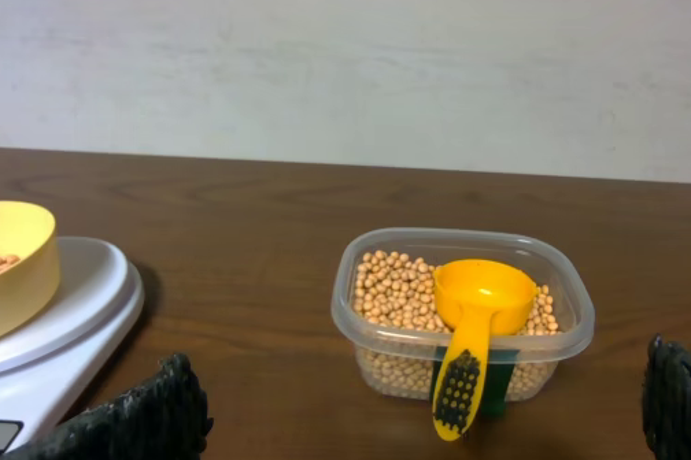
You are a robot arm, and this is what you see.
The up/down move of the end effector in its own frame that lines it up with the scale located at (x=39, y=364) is 11cm down.
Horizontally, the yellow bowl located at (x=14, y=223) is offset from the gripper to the left.
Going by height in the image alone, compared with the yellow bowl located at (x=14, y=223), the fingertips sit lower.
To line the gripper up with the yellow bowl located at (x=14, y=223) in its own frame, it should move 28cm to the left and 5cm down.
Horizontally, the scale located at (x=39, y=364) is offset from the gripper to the left.
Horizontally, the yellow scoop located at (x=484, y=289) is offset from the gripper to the right.
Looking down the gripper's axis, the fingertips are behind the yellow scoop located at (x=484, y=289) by 19cm.
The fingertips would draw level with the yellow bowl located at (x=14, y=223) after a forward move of 21cm.
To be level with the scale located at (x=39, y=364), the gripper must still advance 14cm.
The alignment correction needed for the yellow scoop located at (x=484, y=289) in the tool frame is 5cm to the right and 9cm down.
